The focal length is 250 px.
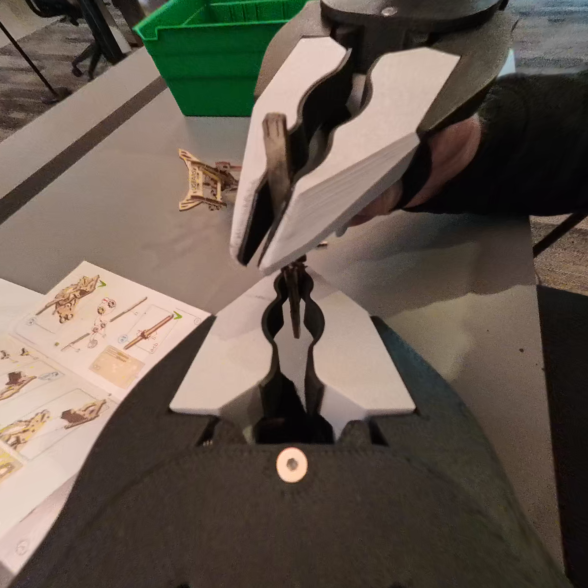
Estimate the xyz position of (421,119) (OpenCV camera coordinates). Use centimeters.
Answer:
(4.0, -5.5, 7.7)

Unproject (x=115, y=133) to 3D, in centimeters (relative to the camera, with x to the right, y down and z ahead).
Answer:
(-28.2, -25.5, 39.1)

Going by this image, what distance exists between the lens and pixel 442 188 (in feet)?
0.586

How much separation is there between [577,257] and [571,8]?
285.4 centimetres

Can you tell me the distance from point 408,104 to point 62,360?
0.938 feet

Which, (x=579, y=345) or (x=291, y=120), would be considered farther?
(x=579, y=345)

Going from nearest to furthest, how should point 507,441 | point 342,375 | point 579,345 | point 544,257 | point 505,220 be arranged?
1. point 342,375
2. point 507,441
3. point 579,345
4. point 505,220
5. point 544,257

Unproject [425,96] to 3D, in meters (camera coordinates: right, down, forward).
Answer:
(0.043, -0.064, 0.080)

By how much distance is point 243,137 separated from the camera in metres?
0.352

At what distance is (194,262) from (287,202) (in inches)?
7.94

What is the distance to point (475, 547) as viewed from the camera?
0.130 feet

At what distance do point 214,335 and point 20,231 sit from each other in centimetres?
37.6

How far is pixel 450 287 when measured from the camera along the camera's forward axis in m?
0.211

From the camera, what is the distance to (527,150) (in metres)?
0.174

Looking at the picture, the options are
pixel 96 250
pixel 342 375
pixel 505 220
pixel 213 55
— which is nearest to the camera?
pixel 342 375

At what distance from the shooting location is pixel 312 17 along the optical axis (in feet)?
0.359

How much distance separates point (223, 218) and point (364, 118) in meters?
0.222

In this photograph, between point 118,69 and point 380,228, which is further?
point 118,69

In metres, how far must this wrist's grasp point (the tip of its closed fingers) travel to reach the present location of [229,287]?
0.100

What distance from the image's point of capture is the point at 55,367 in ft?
0.657

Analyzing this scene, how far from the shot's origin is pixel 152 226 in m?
0.280

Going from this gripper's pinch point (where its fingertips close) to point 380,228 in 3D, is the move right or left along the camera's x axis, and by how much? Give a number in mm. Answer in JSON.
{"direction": "right", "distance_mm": 87}

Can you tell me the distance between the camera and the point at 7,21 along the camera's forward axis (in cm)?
297.4

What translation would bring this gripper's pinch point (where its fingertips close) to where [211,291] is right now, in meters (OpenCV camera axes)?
(-0.078, 0.013, 0.079)

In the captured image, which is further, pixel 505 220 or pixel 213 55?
pixel 213 55

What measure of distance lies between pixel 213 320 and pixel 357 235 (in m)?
0.194

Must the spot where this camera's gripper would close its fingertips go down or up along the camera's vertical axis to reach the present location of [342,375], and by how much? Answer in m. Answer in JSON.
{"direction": "down", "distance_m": 0.039}
